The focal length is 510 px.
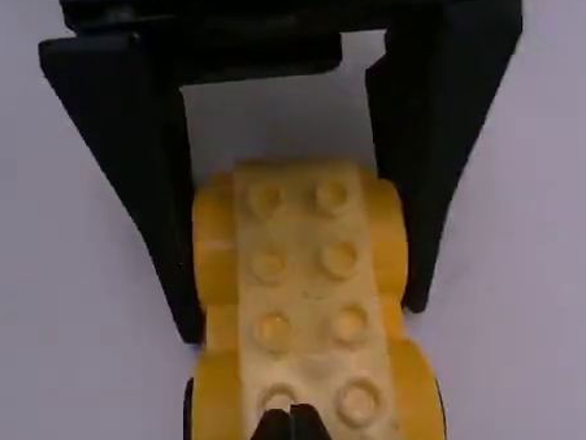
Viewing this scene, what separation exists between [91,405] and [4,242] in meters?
0.062

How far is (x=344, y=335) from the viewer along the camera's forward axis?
0.107 metres

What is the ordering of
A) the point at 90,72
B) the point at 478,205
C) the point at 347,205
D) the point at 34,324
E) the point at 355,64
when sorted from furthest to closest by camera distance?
the point at 355,64 > the point at 478,205 > the point at 34,324 > the point at 347,205 > the point at 90,72

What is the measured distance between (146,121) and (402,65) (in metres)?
0.062

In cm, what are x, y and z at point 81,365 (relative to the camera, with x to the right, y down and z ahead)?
(-6.1, 4.2, 14.4)

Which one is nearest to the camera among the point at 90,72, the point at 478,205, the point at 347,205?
the point at 90,72

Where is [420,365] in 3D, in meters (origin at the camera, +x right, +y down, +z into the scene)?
(0.029, 0.033, 0.116)

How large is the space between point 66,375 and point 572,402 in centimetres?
14.5

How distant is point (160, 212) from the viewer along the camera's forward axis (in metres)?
0.116

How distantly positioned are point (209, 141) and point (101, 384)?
0.292ft

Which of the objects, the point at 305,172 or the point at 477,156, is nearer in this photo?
the point at 305,172

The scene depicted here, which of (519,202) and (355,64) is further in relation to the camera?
(355,64)

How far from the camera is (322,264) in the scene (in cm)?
11.5

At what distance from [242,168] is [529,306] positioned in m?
0.098

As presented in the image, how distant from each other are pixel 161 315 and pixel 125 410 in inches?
1.13

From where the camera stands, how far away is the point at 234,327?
12.5 cm

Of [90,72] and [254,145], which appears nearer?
[90,72]

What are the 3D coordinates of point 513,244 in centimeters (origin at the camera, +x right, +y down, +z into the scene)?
(7.2, 0.8, 16.6)

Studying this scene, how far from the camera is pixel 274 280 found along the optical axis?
0.371ft

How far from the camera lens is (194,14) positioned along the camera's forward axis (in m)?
0.103

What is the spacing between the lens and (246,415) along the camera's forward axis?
102 millimetres

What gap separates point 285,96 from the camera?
0.194 metres

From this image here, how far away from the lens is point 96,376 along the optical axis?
0.469 ft
